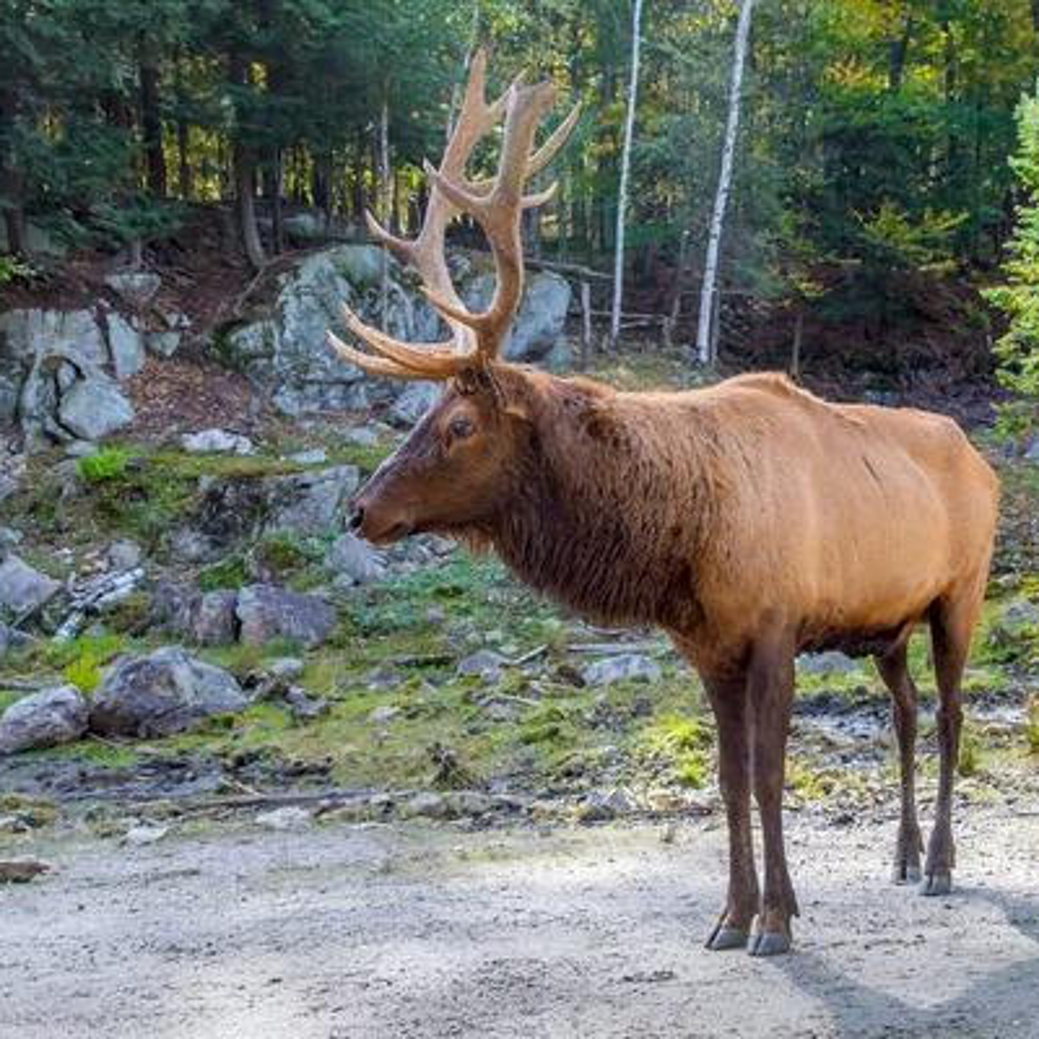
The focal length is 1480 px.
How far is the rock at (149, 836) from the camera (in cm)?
885.2
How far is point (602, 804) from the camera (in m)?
9.01
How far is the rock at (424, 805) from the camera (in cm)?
925.0
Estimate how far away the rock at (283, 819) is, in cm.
927.7
